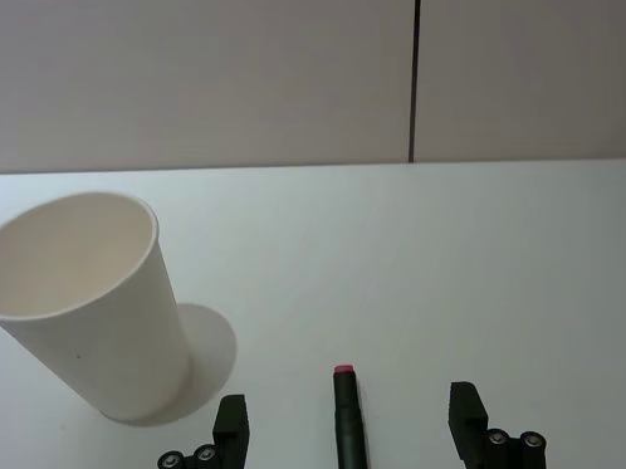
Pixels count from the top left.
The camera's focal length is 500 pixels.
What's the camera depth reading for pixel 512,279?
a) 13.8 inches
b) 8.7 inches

a)

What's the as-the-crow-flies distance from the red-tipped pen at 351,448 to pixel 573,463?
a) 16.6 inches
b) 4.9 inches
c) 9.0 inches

b)

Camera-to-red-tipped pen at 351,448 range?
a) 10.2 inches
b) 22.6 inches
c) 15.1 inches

a)

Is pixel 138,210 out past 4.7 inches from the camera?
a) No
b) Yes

b)

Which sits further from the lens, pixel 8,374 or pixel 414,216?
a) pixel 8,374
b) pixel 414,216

b)

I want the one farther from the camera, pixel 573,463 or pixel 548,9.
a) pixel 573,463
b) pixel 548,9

b)

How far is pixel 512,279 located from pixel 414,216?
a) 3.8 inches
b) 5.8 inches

a)

